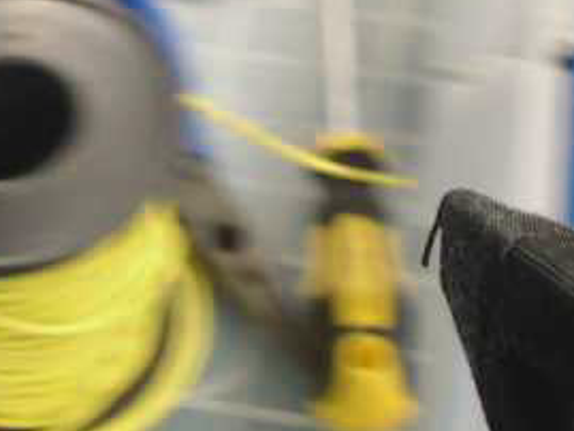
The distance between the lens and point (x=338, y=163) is 38.4 cm.
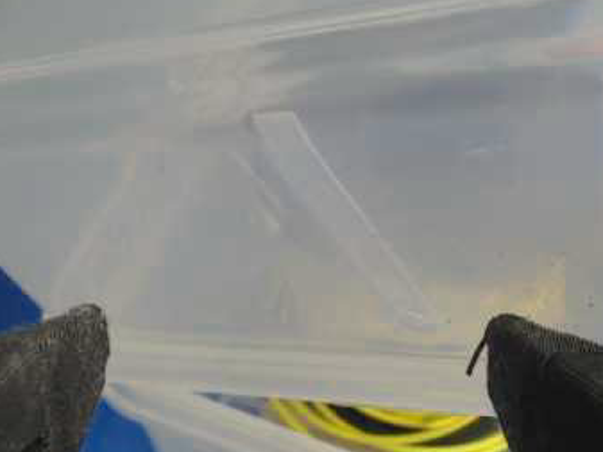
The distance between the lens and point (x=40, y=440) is 14.0 cm.
